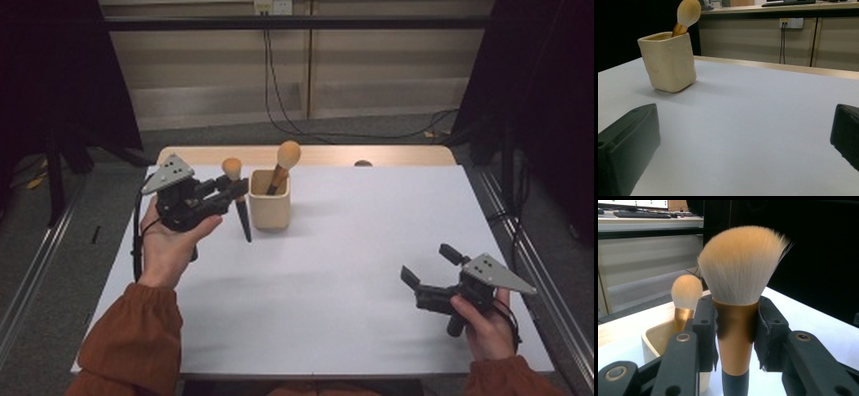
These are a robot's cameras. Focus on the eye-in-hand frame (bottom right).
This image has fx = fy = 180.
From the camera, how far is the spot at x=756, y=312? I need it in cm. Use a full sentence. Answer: Relative to the camera, the spot at x=756, y=312 sits at a depth of 8.8 centimeters.
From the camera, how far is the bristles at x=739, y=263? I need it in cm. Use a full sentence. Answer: Relative to the camera, the bristles at x=739, y=263 sits at a depth of 7.4 centimeters.
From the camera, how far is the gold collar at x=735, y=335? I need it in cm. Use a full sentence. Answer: Relative to the camera, the gold collar at x=735, y=335 sits at a depth of 9.1 centimeters.
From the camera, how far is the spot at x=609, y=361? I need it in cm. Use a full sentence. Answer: Relative to the camera, the spot at x=609, y=361 sits at a depth of 30.3 centimeters.
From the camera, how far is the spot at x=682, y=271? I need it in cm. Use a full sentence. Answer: Relative to the camera, the spot at x=682, y=271 sits at a depth of 206.4 centimeters.
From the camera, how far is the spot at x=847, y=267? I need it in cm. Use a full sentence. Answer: Relative to the camera, the spot at x=847, y=267 sits at a depth of 103.4 centimeters.
